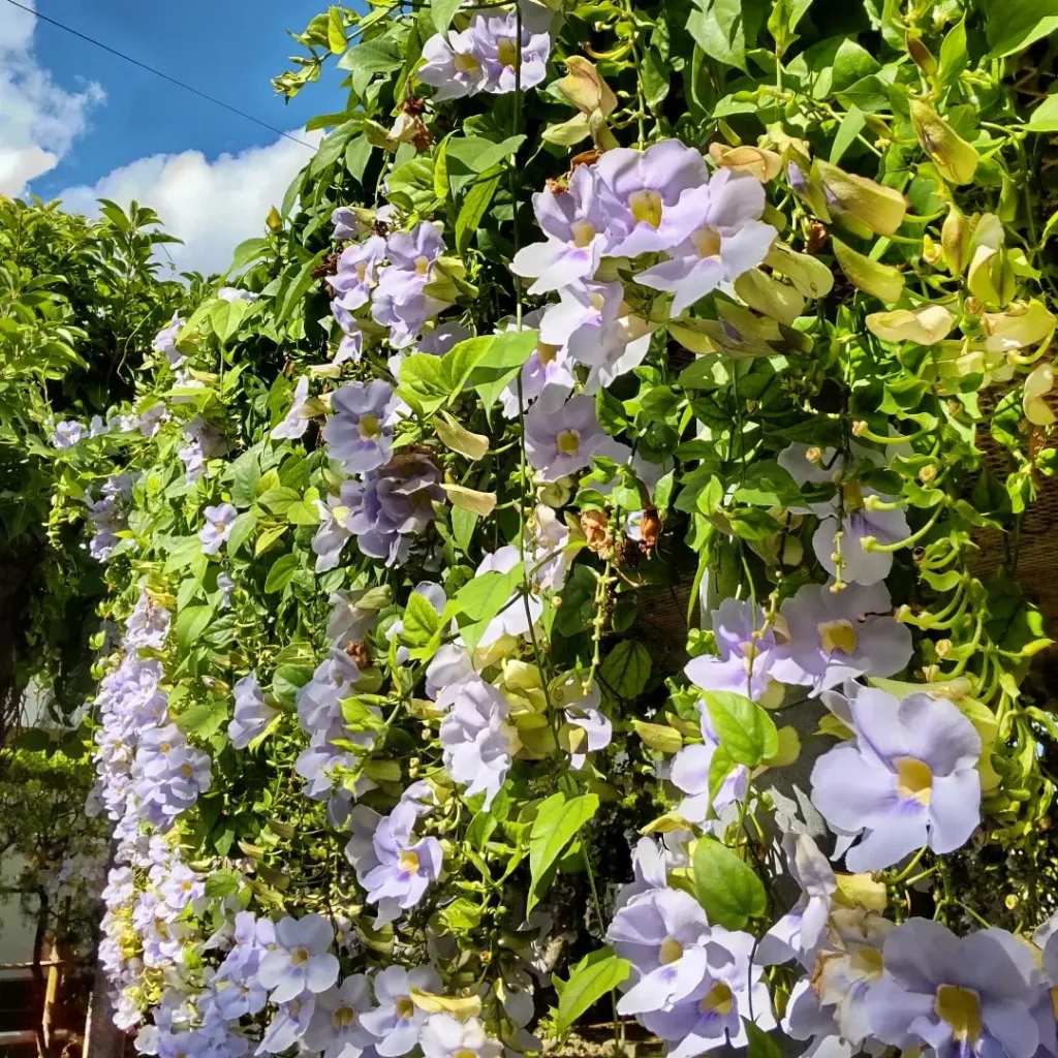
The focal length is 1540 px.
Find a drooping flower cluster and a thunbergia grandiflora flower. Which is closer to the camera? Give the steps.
Drooping flower cluster: at (486, 57), depth: about 92.0 cm
Thunbergia grandiflora flower: at (900, 779), depth: about 62.8 cm
Depths: 62.8 < 92.0
Closer to the camera: thunbergia grandiflora flower
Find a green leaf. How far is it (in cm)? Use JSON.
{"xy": [555, 837], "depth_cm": 77.8}
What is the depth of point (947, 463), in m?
0.690
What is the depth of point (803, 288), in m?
0.668
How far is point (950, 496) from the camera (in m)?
0.695
